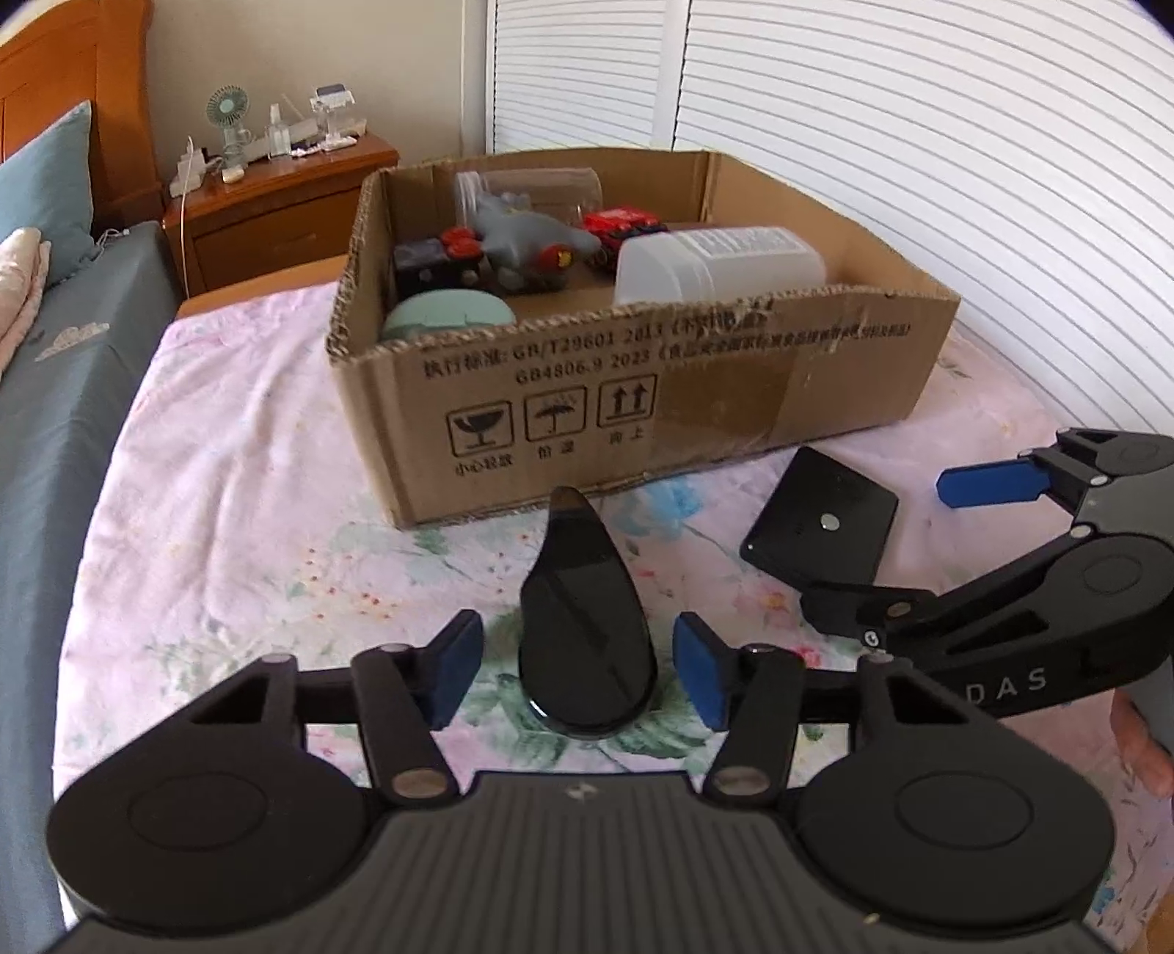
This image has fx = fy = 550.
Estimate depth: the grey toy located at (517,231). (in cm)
25.2 cm
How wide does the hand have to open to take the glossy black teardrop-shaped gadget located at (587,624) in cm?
3.4 cm
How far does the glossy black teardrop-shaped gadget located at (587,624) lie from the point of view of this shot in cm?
15.3 cm
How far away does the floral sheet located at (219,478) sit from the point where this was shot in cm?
20.6 cm
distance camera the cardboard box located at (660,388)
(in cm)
17.9 cm
